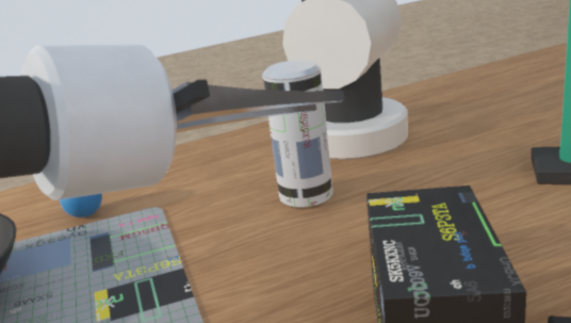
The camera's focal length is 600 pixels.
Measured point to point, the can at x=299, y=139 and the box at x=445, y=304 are 265 mm apart.
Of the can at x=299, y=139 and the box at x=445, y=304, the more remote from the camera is the can.
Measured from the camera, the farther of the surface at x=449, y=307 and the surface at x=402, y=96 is the surface at x=402, y=96.
